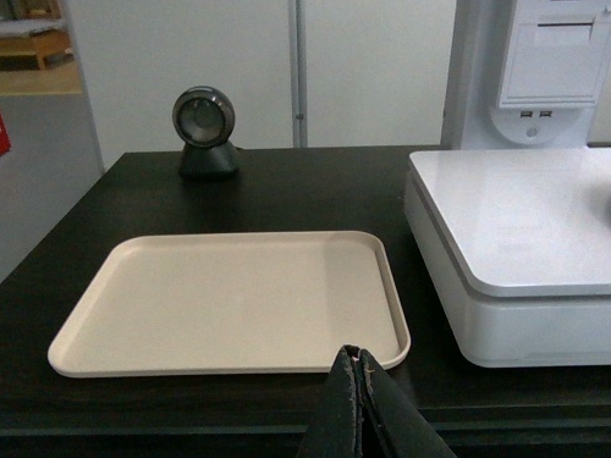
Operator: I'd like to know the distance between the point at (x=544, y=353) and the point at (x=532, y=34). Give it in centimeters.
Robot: 38.1 centimeters
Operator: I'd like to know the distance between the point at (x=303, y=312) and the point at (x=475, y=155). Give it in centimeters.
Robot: 28.1 centimeters
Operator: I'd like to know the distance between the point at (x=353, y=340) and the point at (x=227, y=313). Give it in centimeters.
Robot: 12.4 centimeters
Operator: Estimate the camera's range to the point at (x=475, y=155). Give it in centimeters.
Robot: 57.3 centimeters
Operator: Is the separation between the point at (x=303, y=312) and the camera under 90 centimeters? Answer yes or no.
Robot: yes
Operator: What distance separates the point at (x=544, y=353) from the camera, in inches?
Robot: 14.3 inches
